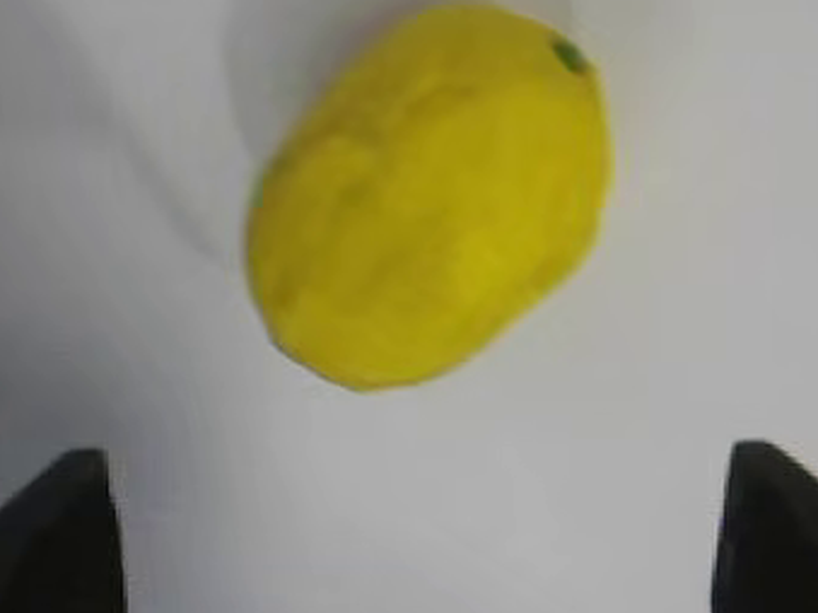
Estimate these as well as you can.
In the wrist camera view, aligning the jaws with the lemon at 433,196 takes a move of 0.4 cm to the right and 1.5 cm up.
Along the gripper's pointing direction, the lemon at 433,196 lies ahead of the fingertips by 5.6 cm.
